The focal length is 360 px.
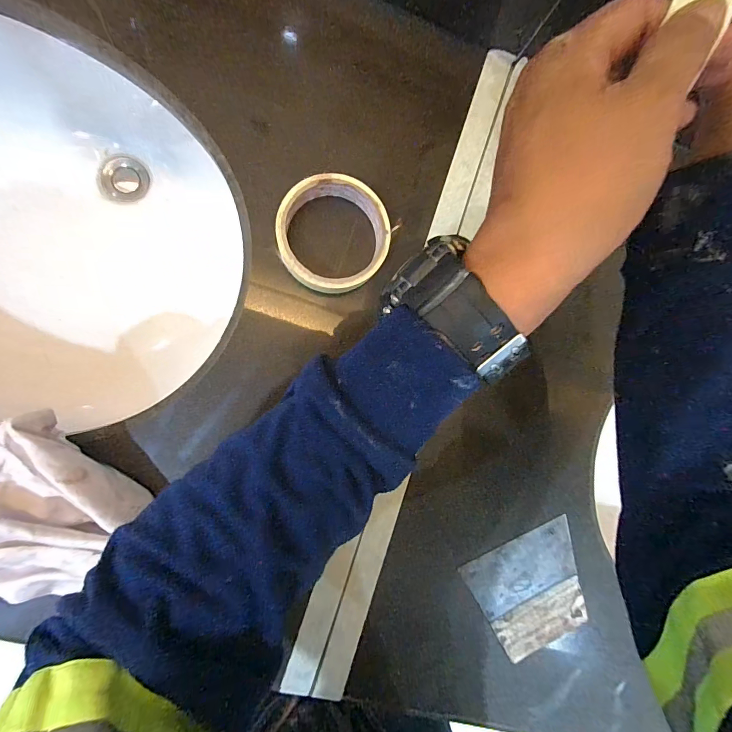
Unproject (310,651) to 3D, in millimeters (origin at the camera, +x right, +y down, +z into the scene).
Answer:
(-46, 235, 313)

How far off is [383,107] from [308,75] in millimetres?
69

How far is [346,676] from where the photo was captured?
1.040 ft

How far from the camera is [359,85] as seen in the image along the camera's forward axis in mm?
310

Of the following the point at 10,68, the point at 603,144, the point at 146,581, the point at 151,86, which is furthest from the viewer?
the point at 10,68

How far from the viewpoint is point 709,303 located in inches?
7.79

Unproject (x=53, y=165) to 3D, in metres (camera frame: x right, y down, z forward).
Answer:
(-0.365, -0.236, 0.412)

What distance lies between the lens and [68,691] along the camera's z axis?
0.14 m

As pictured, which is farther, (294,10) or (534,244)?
(294,10)

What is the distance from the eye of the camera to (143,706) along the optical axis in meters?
0.14

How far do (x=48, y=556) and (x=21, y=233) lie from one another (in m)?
0.38

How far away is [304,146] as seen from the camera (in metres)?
0.30

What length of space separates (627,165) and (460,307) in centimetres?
7.6

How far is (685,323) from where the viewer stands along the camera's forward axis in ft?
0.69

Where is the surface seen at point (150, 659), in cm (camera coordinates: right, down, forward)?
(-8.2, 11.1, 14.4)

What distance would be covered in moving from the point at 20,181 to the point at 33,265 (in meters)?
0.09

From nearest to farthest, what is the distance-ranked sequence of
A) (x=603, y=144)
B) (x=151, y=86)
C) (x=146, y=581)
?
1. (x=603, y=144)
2. (x=146, y=581)
3. (x=151, y=86)

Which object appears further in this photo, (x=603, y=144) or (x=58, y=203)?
(x=58, y=203)

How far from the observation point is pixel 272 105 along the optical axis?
29.6 centimetres

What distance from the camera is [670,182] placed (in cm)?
20.4

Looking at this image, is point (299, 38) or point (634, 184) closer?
point (634, 184)

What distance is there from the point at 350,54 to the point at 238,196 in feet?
0.53

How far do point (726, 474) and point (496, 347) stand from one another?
16.7cm
